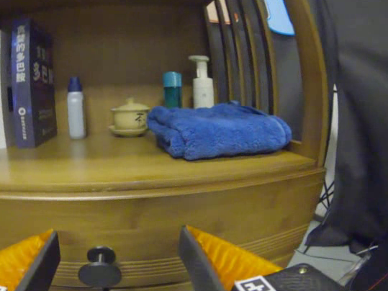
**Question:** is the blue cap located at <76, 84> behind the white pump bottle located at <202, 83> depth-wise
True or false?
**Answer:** False

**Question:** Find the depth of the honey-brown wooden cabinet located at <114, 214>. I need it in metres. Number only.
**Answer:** 0.19

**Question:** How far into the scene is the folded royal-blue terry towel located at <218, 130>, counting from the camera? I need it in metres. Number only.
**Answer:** 0.28

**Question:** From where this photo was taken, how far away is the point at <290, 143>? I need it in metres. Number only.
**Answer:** 0.33

